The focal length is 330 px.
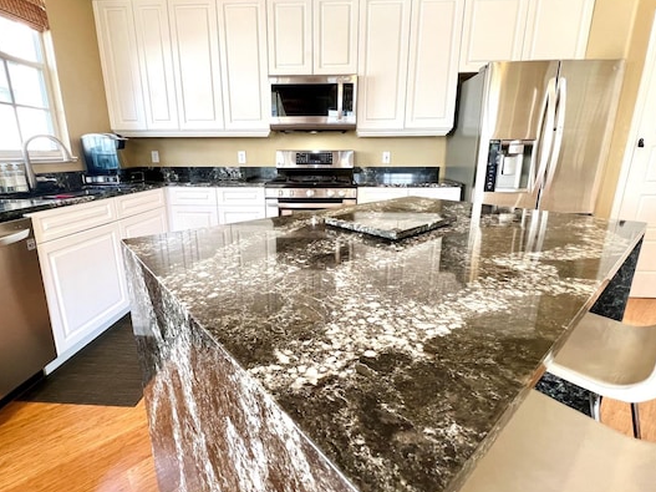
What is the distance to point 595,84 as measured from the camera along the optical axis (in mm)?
2374

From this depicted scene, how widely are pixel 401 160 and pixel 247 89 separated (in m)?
1.66

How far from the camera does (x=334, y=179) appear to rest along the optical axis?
3103 mm

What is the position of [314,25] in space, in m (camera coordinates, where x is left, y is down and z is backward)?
(0.13, -1.93, -2.75)

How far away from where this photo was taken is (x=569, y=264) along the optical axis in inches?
34.8

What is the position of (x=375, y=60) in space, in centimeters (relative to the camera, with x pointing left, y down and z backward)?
(-41, -165, -282)

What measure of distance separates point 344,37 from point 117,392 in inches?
120

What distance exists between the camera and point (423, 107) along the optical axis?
2.93m

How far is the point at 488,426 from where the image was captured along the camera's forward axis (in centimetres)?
35

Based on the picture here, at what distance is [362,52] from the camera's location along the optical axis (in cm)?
281

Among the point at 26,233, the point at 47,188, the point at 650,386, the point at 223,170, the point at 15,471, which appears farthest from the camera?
the point at 223,170

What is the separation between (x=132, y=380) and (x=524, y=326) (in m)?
1.92

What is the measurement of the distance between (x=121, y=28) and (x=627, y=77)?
4.16m

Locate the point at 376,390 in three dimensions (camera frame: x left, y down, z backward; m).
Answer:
(-0.06, 0.17, -0.40)

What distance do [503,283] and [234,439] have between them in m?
0.62

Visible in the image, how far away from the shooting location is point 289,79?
109 inches

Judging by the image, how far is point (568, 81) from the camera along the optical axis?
2.36 m

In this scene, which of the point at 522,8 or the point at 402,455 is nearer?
the point at 402,455

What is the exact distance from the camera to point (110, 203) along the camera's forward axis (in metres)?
2.10

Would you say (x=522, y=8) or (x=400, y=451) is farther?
(x=522, y=8)

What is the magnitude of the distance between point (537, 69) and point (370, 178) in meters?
1.61

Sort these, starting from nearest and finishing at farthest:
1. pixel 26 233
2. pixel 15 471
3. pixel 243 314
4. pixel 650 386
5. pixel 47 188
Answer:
1. pixel 243 314
2. pixel 650 386
3. pixel 15 471
4. pixel 26 233
5. pixel 47 188
